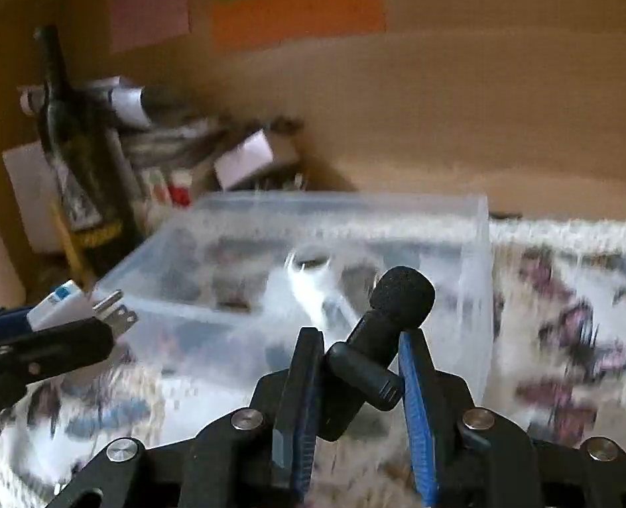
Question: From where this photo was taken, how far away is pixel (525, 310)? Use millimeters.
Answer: 278 mm

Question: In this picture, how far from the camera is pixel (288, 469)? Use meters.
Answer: 0.071 m

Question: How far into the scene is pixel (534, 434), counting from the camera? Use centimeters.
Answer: 19.2 cm

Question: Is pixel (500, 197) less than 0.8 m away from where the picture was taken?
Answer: Yes

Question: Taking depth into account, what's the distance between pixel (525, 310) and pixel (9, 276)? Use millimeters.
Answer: 541 mm

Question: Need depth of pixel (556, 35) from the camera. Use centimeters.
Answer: 30.9 cm

